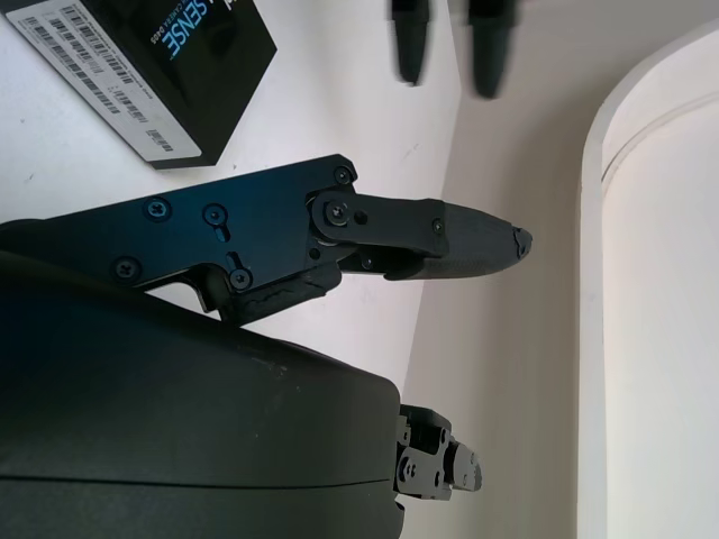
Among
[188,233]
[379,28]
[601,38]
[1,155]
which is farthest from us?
[601,38]

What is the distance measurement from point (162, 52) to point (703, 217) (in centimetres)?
77.6

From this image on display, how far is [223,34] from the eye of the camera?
21.2 centimetres

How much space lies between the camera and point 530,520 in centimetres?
52.4

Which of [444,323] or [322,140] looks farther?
[444,323]

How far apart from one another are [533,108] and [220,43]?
77.4 centimetres

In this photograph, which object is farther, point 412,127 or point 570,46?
point 570,46

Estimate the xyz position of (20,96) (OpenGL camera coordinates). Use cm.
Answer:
(-13.5, 6.8, -17.0)

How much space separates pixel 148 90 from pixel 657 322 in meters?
0.678

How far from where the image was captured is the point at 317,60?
37.7cm

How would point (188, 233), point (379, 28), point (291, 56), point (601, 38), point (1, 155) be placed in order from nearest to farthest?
point (188, 233) → point (1, 155) → point (291, 56) → point (379, 28) → point (601, 38)

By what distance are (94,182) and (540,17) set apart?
1.042m

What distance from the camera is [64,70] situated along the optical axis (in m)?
0.175

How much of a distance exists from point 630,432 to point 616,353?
107mm

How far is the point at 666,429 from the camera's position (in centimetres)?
54.5

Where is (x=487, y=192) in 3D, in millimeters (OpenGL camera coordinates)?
(211, 140, -790)

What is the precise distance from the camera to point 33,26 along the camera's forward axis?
0.528ft

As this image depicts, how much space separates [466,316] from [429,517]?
279mm

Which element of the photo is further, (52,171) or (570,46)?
(570,46)

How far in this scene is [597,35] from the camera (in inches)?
34.50

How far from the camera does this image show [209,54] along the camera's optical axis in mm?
205

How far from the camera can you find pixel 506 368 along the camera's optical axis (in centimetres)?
62.1

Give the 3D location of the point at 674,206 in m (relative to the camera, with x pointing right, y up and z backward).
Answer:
(0.485, 0.103, -0.694)
